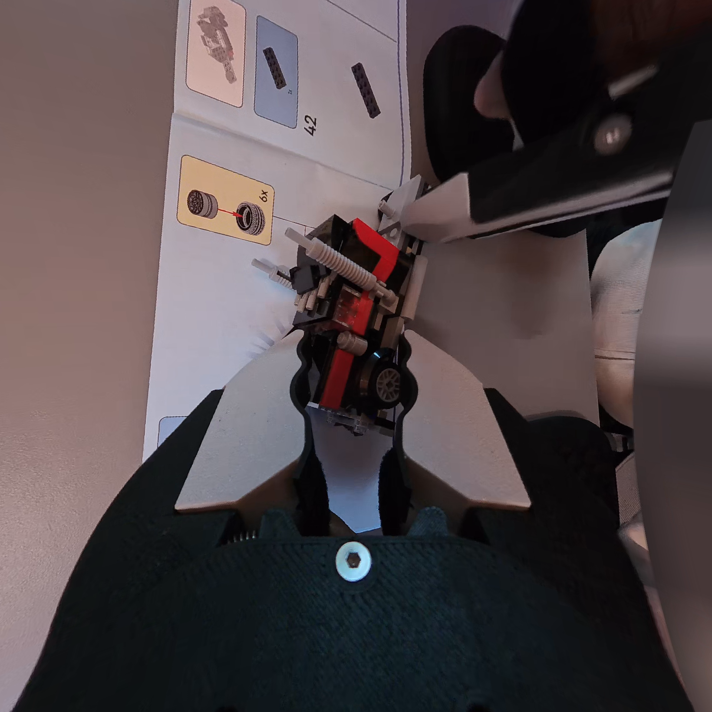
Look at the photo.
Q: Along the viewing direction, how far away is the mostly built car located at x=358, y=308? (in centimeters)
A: 12.5 centimeters
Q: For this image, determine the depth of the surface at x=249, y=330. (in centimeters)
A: 14.2 centimeters
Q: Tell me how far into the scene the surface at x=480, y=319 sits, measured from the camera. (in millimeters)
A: 214 millimeters
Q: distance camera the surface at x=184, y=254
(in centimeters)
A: 13.2 centimeters
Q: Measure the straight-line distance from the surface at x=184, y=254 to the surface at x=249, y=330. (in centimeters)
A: 4.3 centimeters
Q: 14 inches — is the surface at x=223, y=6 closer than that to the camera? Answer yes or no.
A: yes
